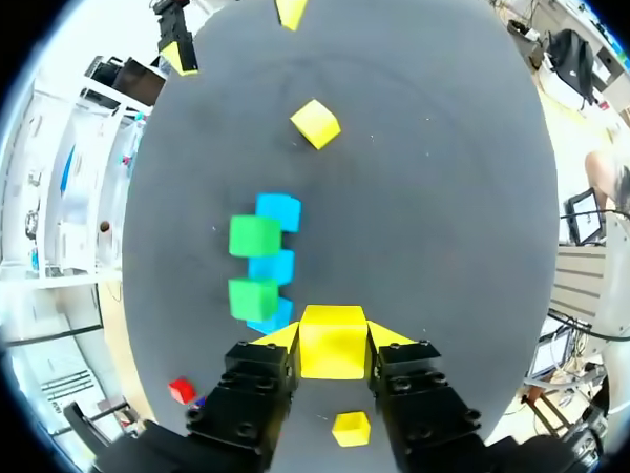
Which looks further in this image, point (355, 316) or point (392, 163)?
point (392, 163)

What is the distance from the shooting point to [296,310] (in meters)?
0.21

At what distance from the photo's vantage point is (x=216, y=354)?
0.783 ft

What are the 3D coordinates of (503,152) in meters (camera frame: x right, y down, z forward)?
(0.189, -0.088, 0.152)

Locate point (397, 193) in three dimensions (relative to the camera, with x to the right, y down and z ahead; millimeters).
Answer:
(73, -38, 185)

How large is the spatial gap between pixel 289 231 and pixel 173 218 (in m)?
0.19

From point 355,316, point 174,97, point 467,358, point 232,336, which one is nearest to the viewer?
point 355,316

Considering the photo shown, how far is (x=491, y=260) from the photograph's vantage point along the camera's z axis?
155 mm

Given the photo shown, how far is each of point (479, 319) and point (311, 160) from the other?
0.23 metres

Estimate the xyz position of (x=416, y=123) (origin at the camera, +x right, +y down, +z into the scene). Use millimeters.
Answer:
(97, -112, 181)

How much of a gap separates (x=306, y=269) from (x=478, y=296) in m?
0.17

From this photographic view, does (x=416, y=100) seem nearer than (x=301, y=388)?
Yes

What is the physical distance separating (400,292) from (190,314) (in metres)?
0.26

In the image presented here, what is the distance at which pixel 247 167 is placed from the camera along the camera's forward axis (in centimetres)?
23.2

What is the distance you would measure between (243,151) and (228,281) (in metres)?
0.15

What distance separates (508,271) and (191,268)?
14.14 inches

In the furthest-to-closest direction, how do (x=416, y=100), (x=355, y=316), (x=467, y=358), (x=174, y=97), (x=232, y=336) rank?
(x=174, y=97) > (x=232, y=336) > (x=416, y=100) > (x=467, y=358) > (x=355, y=316)

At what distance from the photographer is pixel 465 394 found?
150mm

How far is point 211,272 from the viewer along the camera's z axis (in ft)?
0.79

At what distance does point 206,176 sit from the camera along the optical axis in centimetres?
25.0

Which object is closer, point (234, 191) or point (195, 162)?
point (234, 191)

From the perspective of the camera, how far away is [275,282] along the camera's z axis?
0.18m

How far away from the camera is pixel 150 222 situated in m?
0.29
